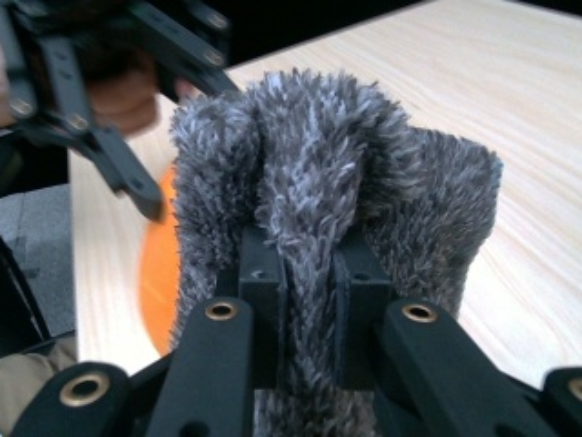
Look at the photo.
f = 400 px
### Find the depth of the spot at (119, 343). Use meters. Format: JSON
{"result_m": 0.250}

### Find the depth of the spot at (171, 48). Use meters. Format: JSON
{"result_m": 0.178}

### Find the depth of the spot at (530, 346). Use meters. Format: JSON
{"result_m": 0.219}

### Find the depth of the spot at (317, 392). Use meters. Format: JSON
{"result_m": 0.079}

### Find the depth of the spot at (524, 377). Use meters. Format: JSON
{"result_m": 0.208}

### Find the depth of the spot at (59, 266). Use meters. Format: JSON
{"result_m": 1.274}

